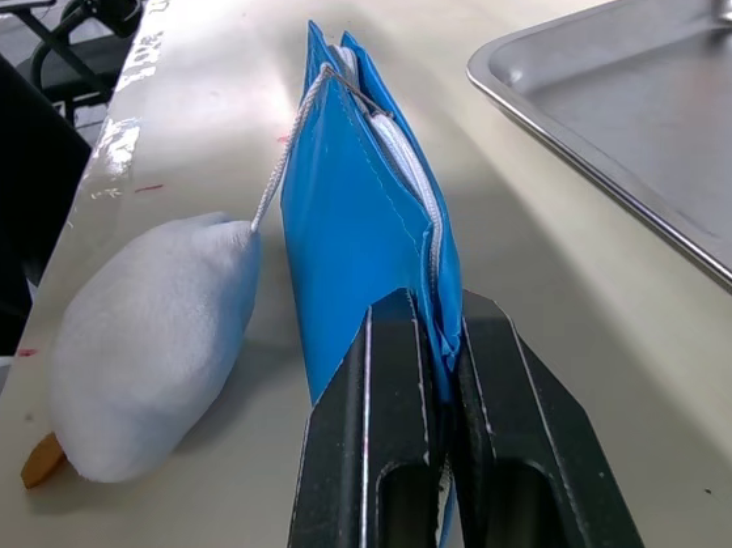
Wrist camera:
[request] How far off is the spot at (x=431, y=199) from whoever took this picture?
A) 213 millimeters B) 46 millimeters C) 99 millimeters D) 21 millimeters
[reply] C) 99 millimeters
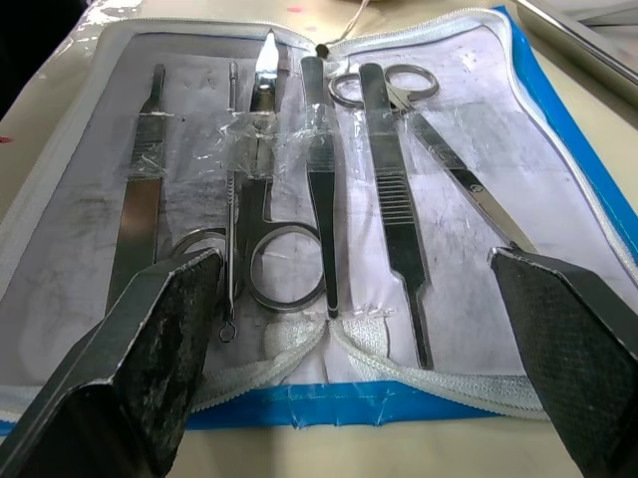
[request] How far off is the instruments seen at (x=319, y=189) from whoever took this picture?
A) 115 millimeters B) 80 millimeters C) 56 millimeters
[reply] A) 115 millimeters
